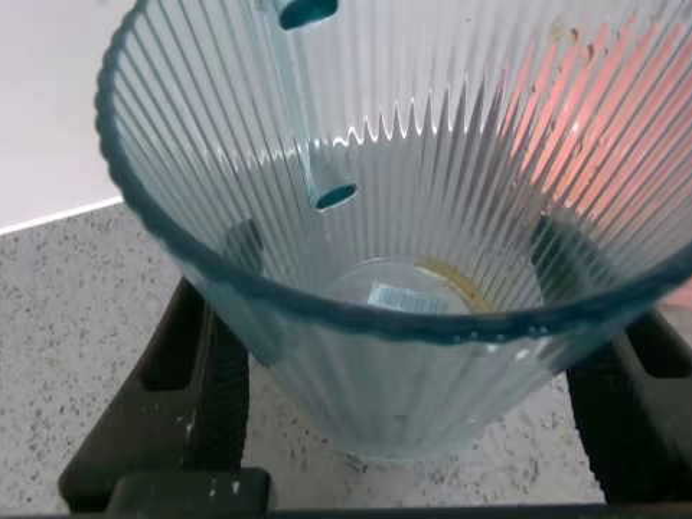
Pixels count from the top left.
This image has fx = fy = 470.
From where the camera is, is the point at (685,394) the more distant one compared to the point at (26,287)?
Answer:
Nope.
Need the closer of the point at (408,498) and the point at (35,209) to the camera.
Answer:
point at (408,498)
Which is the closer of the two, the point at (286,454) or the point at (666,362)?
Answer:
point at (666,362)
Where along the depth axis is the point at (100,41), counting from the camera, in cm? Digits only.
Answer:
23.7
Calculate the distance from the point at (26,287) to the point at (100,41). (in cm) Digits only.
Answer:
15.7
